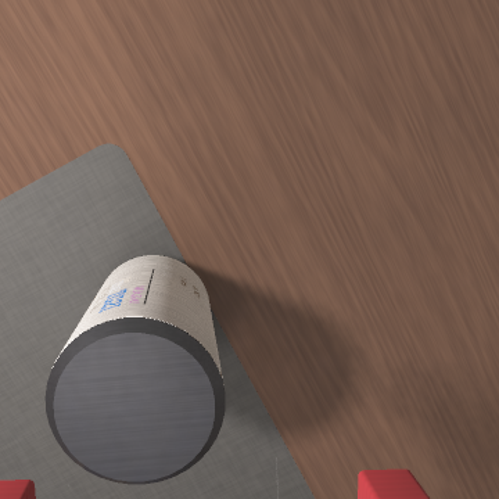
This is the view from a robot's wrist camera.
> How far should the end effector advance along its axis to be level with the can at column 140, row 376, in cm? A rough figure will do.
approximately 8 centimeters
> fingertips to pixel column 214, row 312 under 40 centimeters? Reply YES or NO.
YES
> Gripper tips nearest to pixel column 415, row 451 or pixel column 218, row 323?
pixel column 218, row 323
> How far do I shift left or right to line up with the can at column 140, row 376, in cm? A rough figure will do.
left 2 centimeters
